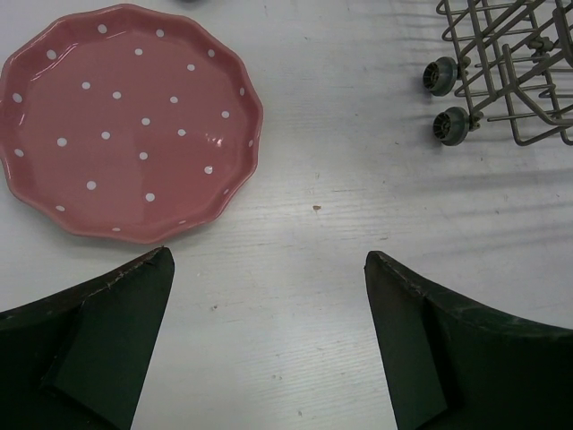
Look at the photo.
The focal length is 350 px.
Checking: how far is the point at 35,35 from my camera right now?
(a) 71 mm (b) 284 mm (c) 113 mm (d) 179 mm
(b)

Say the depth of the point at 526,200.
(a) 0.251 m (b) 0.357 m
(b)

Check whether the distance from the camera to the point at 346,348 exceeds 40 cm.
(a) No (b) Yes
(a)

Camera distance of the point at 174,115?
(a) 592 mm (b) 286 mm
(b)

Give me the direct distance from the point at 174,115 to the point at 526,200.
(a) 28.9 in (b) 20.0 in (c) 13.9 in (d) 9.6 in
(c)

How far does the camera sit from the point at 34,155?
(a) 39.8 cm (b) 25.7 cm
(b)

